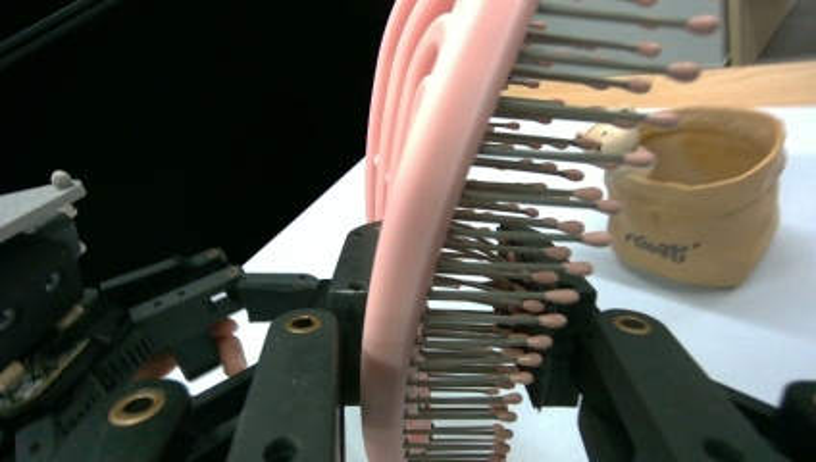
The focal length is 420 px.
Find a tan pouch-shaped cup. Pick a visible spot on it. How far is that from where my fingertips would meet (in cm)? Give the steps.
Where the fingertips would meet: at (440, 254), depth ≈ 11.2 cm
Tan pouch-shaped cup: at (691, 228), depth ≈ 20.6 cm
Forward = object depth - fingertip depth = 20.6 - 11.2 = 9.4 cm
Right of the fingertips ≈ 13.2 cm
Down from the fingertips ≈ -0.8 cm
Straight-line distance = √(forward² + right² + down²) = √(9.4² + 13.2² + (-0.8)²) = 16.2 cm
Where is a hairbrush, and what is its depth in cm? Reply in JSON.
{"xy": [449, 349], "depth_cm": 7.9}
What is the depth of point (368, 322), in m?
0.062
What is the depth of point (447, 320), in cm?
7.7
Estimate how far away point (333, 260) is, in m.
0.433
